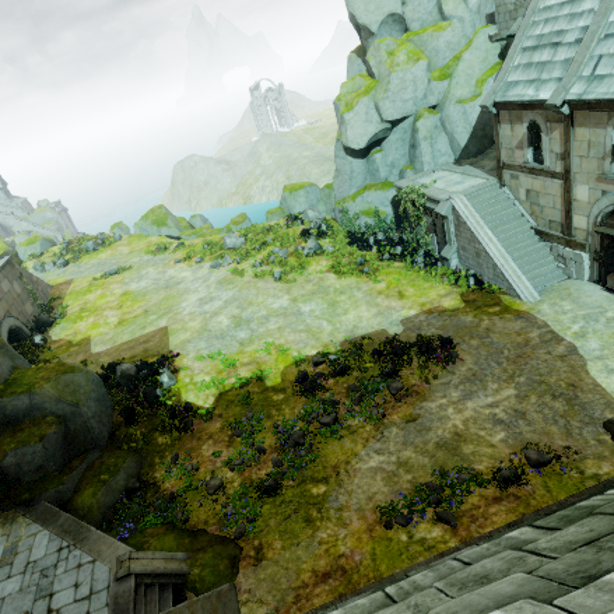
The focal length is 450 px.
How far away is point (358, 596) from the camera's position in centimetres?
412

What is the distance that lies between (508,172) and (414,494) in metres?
16.0

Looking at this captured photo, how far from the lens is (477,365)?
1790cm

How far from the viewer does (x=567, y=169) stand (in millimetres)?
19132

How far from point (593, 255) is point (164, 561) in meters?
19.7

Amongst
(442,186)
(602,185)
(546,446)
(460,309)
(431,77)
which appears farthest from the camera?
(431,77)

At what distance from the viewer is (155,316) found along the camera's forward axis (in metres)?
26.4

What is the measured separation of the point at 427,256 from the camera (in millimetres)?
26517

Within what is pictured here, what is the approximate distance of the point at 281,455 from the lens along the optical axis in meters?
16.3

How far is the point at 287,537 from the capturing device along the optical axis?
13.5 m

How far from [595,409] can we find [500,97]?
1348cm

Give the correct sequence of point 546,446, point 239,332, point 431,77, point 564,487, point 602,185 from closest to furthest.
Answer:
point 564,487 → point 546,446 → point 602,185 → point 239,332 → point 431,77

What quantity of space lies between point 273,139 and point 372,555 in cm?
7353

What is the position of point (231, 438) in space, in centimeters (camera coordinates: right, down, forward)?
(-307, 522, 1761)

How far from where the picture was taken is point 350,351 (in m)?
20.4

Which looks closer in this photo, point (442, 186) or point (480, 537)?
point (480, 537)

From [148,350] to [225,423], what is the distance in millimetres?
7266

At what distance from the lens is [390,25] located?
1113 inches

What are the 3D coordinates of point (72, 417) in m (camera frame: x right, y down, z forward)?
(-9.39, 4.41, 16.89)

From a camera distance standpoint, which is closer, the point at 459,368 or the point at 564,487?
the point at 564,487

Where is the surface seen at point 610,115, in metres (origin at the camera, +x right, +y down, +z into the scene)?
(10.28, -6.60, 16.66)

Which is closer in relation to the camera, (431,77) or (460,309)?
(460,309)

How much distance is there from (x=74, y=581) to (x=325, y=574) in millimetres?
7302
